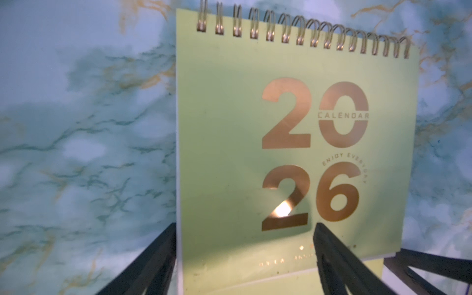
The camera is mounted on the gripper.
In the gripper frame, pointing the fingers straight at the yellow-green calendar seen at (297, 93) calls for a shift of 3.0 cm right and 6.7 cm up.
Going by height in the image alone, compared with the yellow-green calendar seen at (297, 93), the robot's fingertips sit lower.
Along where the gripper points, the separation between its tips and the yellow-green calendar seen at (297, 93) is 3.2 cm.
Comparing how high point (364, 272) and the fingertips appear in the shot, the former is lower.
